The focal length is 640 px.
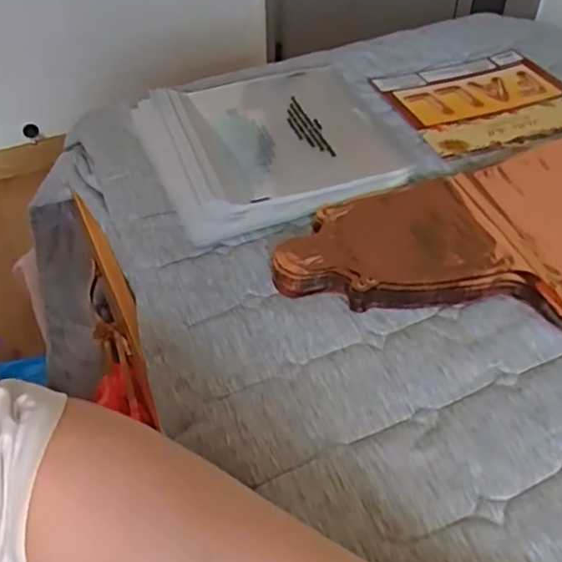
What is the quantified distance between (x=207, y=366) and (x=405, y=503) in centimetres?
15.5

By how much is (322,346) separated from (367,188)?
17.1 cm

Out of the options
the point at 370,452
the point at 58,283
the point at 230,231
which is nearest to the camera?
the point at 370,452

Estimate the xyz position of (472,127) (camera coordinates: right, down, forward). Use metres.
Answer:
(0.195, -0.157, 0.640)

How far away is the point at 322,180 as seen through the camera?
1.849 ft

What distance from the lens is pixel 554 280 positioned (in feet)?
1.602

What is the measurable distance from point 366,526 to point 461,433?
8.7 centimetres

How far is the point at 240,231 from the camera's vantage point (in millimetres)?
523

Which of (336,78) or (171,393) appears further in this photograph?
(336,78)

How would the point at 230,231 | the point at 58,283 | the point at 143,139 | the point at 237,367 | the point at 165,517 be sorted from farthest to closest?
1. the point at 58,283
2. the point at 143,139
3. the point at 230,231
4. the point at 237,367
5. the point at 165,517

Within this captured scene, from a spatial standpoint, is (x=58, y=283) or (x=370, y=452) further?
(x=58, y=283)

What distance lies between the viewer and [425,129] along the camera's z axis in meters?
0.635

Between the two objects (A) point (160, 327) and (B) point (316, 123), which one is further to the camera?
(B) point (316, 123)

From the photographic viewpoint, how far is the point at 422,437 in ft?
1.319

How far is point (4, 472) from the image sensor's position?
0.335 metres

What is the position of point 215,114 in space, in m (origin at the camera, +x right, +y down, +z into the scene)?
(-0.068, -0.172, 0.646)

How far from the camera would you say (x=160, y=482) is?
34.8 cm

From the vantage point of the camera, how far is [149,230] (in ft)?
1.741

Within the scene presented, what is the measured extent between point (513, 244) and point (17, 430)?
37.6 centimetres

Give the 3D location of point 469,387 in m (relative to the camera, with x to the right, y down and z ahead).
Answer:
(0.124, 0.070, 0.428)

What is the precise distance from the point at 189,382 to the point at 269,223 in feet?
0.519

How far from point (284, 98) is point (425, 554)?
47.2cm

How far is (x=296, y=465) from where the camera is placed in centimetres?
39.0
